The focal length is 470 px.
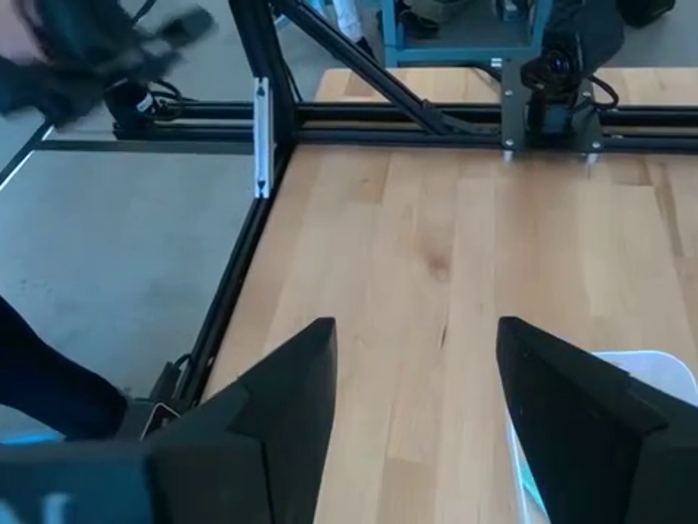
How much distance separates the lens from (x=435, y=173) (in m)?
0.62

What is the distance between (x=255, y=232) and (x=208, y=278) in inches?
43.90

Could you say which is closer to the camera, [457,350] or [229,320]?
[457,350]

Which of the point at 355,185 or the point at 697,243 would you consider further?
the point at 355,185

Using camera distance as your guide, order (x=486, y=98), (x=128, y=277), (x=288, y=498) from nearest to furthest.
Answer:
1. (x=288, y=498)
2. (x=486, y=98)
3. (x=128, y=277)

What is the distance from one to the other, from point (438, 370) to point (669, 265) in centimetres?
28.1

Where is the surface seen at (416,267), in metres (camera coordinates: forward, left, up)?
(0.538, -0.079, -0.006)

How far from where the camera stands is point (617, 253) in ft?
1.65

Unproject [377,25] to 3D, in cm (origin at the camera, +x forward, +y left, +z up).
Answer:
(206.0, -12.9, 104.9)

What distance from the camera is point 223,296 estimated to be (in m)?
0.56

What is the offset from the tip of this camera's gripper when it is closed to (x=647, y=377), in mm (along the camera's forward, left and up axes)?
(271, -235, -80)

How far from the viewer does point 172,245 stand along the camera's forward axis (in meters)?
1.79

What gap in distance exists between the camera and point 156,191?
200.0 cm

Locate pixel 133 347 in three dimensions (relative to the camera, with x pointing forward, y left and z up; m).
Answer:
(1.549, 0.689, -0.272)

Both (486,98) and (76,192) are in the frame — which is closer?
(486,98)

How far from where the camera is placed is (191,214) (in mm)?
1878

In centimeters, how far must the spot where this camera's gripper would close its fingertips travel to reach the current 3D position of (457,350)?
38.0

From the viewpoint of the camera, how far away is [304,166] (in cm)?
67.3

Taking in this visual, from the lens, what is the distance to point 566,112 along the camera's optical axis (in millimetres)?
574

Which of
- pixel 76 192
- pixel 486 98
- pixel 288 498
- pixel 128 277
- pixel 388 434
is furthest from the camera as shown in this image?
pixel 76 192

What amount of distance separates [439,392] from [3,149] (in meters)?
2.70

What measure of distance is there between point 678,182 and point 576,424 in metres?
0.61

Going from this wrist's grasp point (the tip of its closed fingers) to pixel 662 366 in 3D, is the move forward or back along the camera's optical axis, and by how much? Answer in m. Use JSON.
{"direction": "forward", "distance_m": 0.257}

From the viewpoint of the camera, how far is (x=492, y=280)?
510 millimetres

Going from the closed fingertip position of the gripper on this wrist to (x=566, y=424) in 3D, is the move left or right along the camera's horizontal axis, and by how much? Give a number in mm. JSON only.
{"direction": "right", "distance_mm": 19}

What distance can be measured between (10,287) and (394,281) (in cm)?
183.1

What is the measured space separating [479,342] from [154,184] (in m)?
1.87
